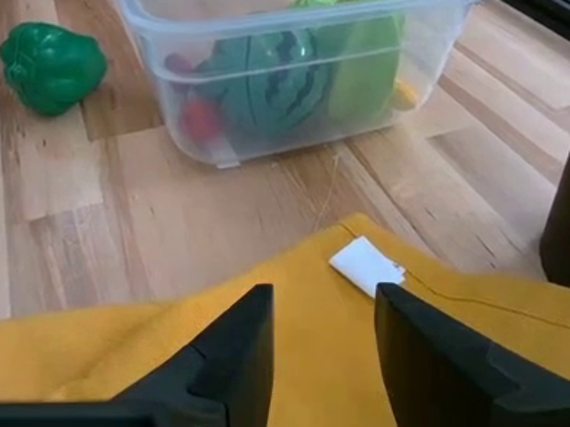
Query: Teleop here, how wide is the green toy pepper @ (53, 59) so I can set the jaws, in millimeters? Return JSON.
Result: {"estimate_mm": 46}
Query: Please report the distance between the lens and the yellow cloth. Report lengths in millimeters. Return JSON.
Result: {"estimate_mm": 150}
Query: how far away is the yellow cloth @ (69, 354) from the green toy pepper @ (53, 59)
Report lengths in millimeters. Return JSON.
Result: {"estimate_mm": 170}
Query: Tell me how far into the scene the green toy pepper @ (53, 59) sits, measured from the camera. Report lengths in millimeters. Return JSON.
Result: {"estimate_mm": 250}
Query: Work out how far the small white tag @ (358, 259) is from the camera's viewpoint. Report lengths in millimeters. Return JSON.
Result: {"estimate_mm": 192}
